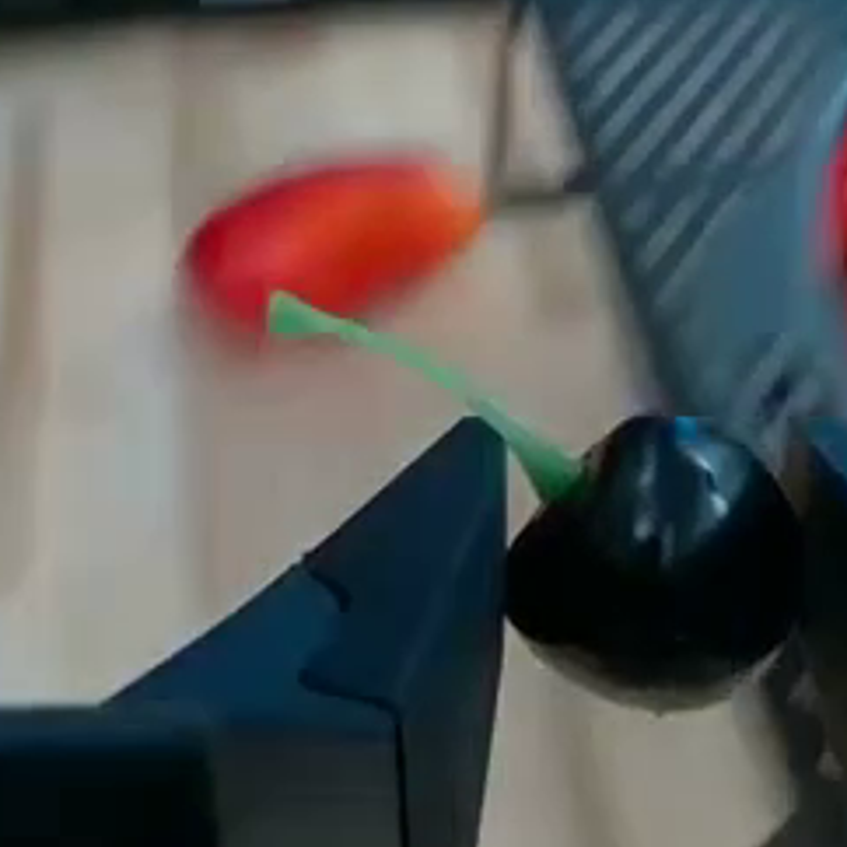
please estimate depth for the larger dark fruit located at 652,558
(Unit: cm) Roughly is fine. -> 9cm
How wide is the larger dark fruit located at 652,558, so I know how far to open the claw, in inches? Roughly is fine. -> 1in
